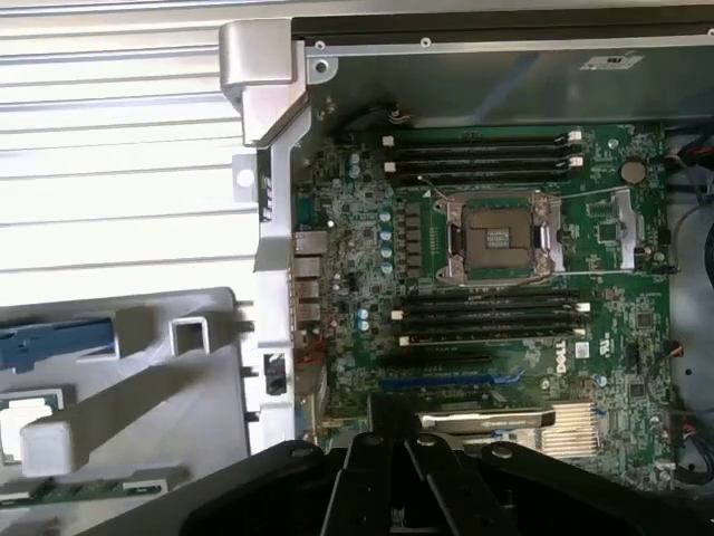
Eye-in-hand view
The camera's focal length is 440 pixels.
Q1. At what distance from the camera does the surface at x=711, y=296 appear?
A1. 37.0 centimeters

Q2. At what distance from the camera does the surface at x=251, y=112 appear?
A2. 21.0 centimeters

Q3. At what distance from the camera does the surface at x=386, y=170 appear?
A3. 33.8 centimeters

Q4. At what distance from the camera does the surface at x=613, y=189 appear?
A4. 32.4 centimeters

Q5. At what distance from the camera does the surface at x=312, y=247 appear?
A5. 33.0 centimeters

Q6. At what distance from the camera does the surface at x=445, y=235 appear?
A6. 35.6 centimeters

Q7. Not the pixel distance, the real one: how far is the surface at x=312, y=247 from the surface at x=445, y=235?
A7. 10.9 centimeters

